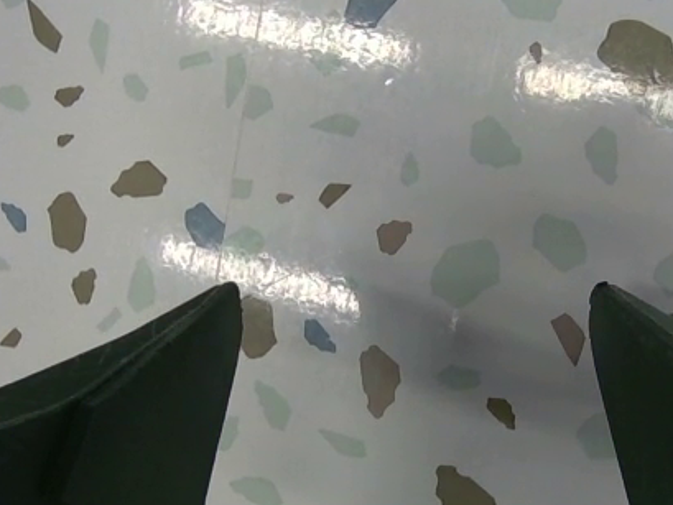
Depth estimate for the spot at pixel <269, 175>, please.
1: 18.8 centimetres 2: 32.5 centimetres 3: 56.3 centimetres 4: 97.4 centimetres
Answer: 1: 18.8 centimetres
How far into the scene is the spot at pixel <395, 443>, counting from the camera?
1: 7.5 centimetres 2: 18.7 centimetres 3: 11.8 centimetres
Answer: 2: 18.7 centimetres
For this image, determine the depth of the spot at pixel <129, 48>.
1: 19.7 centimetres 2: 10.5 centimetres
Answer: 1: 19.7 centimetres
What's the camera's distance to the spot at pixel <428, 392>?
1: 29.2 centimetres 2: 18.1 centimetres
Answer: 2: 18.1 centimetres
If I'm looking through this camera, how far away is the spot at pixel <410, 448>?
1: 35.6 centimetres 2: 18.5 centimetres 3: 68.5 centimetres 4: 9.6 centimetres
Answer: 2: 18.5 centimetres
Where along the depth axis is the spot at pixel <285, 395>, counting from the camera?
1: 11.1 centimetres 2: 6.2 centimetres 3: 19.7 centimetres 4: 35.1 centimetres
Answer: 3: 19.7 centimetres
